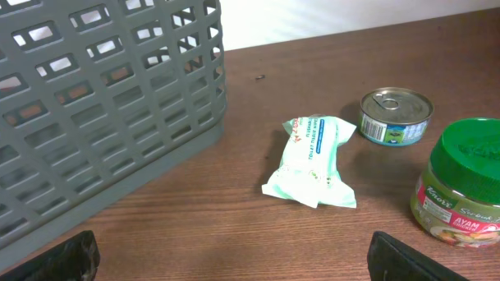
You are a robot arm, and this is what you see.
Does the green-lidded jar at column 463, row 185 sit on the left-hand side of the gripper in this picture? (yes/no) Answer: No.
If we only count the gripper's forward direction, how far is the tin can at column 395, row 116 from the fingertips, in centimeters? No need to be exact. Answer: 22 centimeters.
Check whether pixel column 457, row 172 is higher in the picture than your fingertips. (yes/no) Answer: Yes.
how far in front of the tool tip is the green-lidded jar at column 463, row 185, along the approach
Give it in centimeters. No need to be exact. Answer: 8 centimeters.
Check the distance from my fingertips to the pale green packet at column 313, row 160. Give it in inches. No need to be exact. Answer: 7 inches.
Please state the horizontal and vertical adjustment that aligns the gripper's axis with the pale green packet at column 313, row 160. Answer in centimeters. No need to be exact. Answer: Right by 7 centimeters; down by 5 centimeters.
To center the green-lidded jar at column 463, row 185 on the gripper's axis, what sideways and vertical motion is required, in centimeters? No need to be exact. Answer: Right by 15 centimeters; down by 3 centimeters.
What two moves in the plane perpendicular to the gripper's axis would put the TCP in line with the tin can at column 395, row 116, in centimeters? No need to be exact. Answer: Right by 18 centimeters; down by 2 centimeters.
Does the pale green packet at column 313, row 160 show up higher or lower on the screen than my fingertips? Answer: Higher.
